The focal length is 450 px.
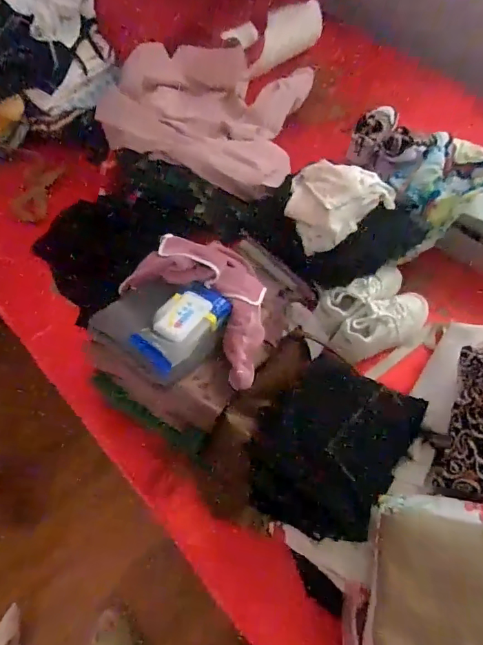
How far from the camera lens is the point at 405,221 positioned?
112.6cm

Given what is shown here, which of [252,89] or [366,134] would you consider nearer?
[366,134]

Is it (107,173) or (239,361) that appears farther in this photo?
(107,173)

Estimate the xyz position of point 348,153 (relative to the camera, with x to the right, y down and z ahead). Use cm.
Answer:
(31.7, -50.2, 133.0)

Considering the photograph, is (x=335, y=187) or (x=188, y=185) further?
(x=188, y=185)

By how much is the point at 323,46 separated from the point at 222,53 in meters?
0.510

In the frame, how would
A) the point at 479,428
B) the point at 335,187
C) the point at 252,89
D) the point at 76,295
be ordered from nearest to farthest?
the point at 479,428
the point at 335,187
the point at 76,295
the point at 252,89

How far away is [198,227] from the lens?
1.203 metres

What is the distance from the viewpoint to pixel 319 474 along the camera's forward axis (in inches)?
31.51

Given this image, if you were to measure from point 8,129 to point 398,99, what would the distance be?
1.358 m

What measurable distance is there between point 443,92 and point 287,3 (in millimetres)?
643

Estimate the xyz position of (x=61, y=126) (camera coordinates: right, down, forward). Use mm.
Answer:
(-533, -580, 1326)

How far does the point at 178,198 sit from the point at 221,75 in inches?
17.69

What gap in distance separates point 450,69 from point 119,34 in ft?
3.660

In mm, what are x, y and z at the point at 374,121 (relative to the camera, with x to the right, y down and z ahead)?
(383, -577, 1288)

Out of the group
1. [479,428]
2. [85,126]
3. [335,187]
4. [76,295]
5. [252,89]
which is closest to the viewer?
[479,428]

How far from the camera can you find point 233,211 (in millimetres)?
1198

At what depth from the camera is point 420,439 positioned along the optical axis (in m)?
0.832

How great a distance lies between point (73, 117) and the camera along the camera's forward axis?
1.326 metres

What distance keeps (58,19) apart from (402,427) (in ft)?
4.480

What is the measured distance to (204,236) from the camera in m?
1.204

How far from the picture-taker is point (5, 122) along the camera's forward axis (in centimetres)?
127.2

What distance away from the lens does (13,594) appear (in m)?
1.147
